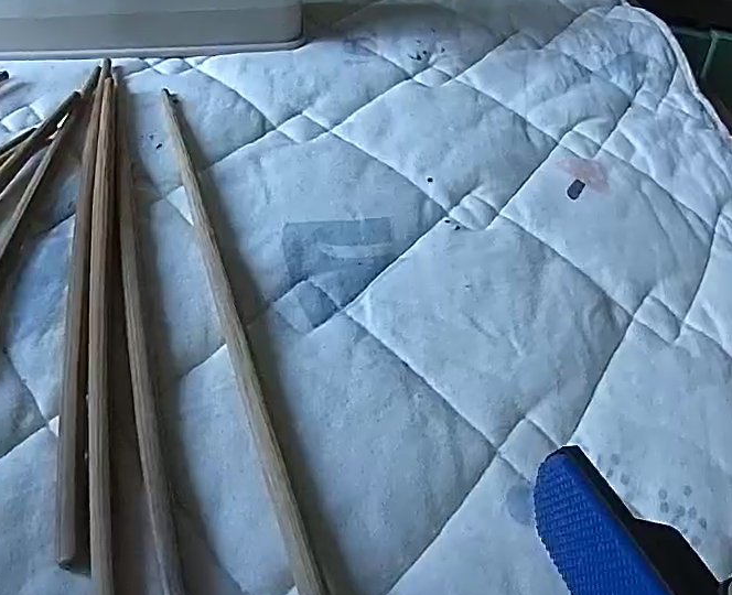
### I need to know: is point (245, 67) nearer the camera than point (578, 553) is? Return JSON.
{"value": false}

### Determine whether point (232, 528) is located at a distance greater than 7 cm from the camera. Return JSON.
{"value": true}

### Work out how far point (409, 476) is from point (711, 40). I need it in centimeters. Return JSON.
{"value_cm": 62.1}

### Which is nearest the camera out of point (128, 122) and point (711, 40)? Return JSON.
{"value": "point (128, 122)"}

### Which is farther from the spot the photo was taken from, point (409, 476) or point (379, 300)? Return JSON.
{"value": "point (379, 300)"}

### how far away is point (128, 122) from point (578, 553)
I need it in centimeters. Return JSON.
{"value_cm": 24.0}

